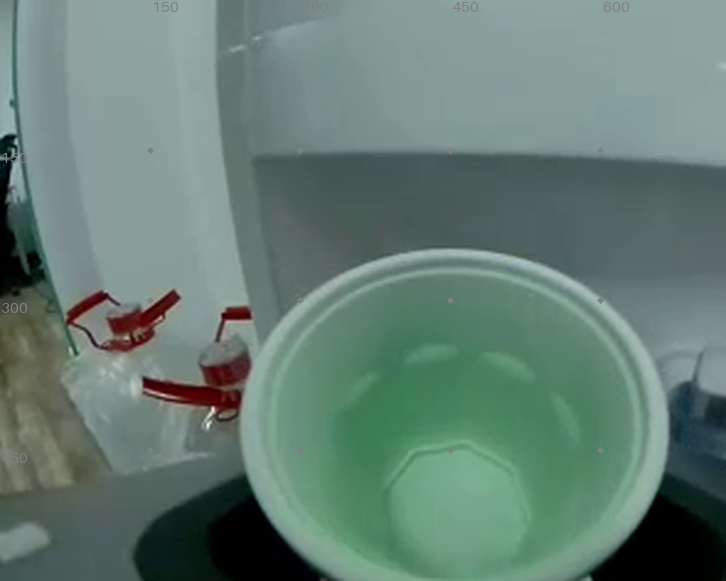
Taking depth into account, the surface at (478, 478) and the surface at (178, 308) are 765 mm apart.
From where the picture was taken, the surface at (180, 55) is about 645 mm away.
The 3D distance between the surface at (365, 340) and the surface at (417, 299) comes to 16 mm.
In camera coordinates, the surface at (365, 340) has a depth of 92 mm.
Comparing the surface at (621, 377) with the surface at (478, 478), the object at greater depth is the surface at (478, 478).
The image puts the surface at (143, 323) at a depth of 594 mm.
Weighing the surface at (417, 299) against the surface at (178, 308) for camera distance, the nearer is the surface at (417, 299).
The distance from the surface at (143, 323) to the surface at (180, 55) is 504 mm.
